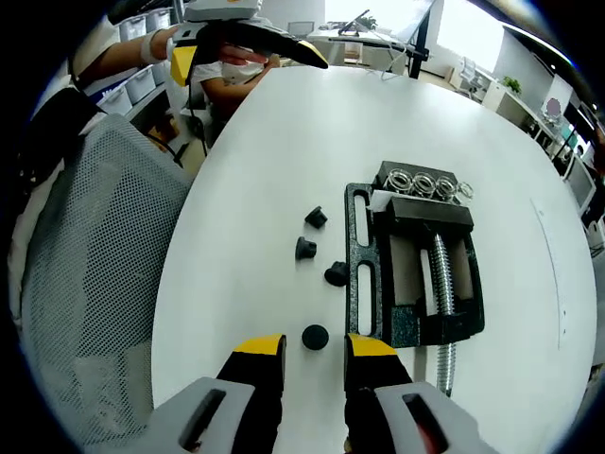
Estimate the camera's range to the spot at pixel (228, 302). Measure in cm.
~14.8 cm
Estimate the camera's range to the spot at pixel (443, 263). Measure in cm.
~11.9 cm
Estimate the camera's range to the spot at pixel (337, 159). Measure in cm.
~21.3 cm
